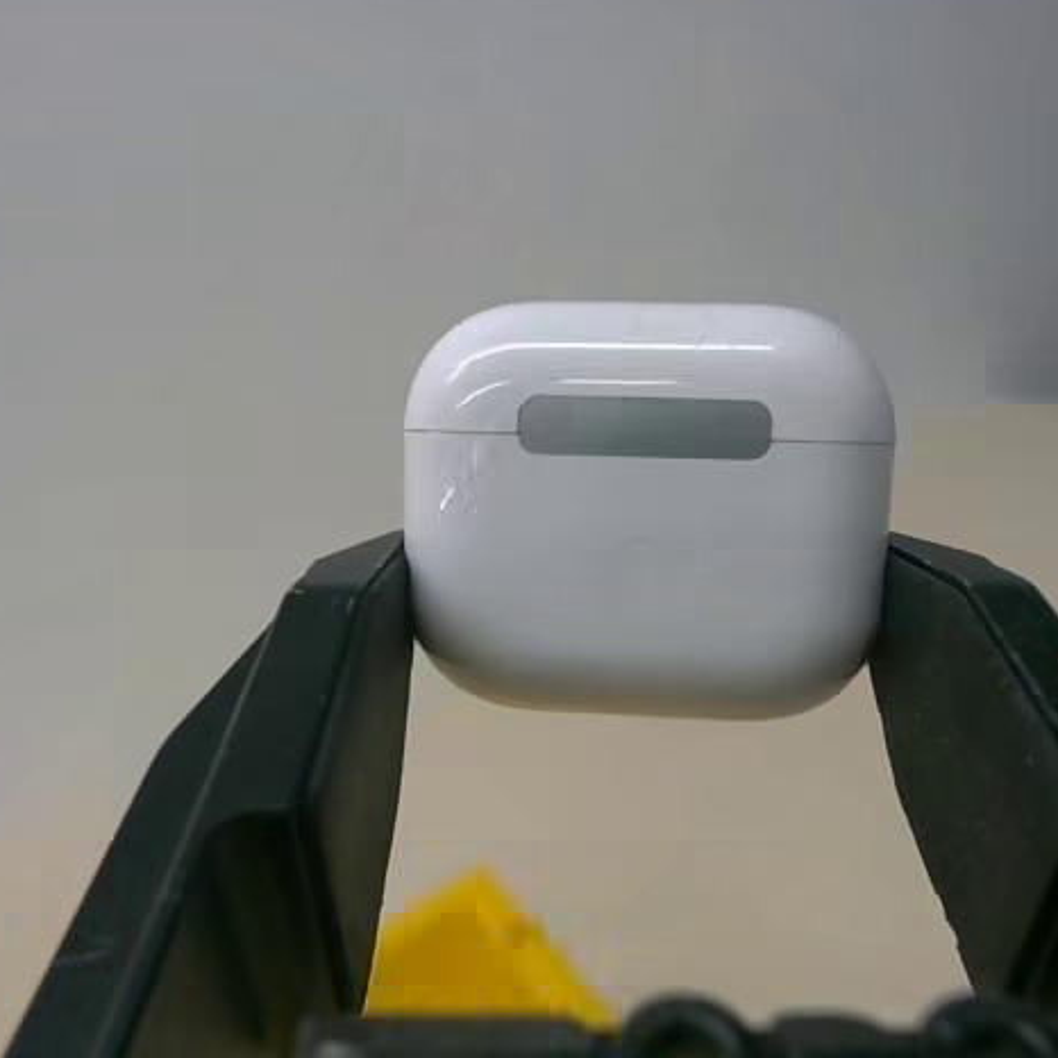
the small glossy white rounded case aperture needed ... 4.8 cm.
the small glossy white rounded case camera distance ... 8.8 cm.
